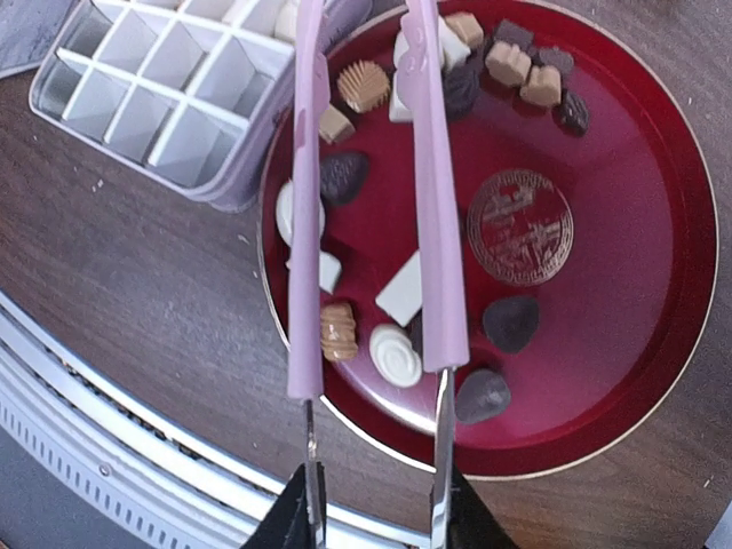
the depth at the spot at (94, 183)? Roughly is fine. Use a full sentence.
From the look of it, the spot at (94, 183) is 9 inches from the camera.
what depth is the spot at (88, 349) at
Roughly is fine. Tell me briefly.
The depth of the spot at (88, 349) is 9 inches.
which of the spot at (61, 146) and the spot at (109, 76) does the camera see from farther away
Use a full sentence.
In this photo, of the spot at (61, 146) and the spot at (109, 76), the more distant one is the spot at (61, 146).
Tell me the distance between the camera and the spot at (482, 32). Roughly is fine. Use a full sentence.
Seen from the camera, the spot at (482, 32) lies at a depth of 8 inches.
